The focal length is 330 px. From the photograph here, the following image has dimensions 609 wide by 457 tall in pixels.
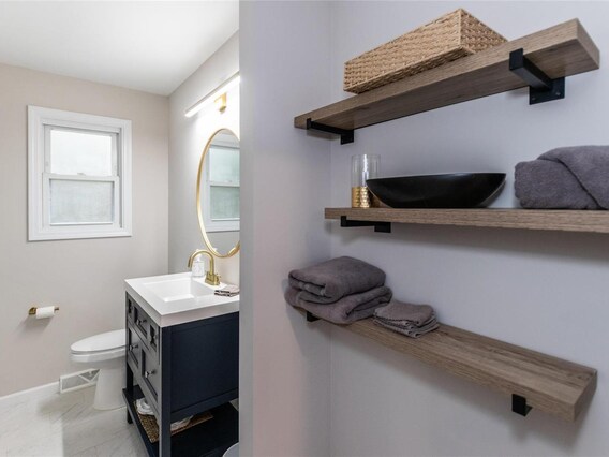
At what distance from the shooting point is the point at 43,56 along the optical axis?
7.59ft

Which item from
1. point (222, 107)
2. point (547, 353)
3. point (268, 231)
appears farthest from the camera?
point (222, 107)

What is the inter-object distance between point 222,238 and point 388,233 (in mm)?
1388

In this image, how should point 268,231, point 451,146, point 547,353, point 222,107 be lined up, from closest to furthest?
point 547,353
point 451,146
point 268,231
point 222,107

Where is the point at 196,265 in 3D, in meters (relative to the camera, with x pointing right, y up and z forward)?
(-0.74, -0.26, 2.32)

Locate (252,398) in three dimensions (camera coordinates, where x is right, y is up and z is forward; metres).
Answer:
(-0.17, -0.55, 1.09)

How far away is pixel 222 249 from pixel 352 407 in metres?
1.30

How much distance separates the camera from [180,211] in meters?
2.83

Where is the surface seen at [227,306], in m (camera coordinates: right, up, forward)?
(-0.39, -0.40, 1.72)

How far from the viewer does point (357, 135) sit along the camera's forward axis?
1185 mm

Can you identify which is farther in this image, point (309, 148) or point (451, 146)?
point (309, 148)

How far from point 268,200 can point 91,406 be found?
2.39 m

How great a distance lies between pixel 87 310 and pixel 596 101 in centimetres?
327

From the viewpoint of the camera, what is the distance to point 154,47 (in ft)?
7.15

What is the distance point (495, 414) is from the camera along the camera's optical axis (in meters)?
0.82

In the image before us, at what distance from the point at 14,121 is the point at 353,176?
8.82ft

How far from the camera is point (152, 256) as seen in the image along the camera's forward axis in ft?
9.89

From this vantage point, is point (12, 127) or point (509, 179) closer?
point (509, 179)

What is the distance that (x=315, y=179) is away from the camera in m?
1.22

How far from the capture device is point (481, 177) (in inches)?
27.4

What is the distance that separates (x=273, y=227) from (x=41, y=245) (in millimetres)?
2371

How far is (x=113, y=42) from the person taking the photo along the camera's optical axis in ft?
6.96

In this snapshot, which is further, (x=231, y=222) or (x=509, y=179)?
(x=231, y=222)
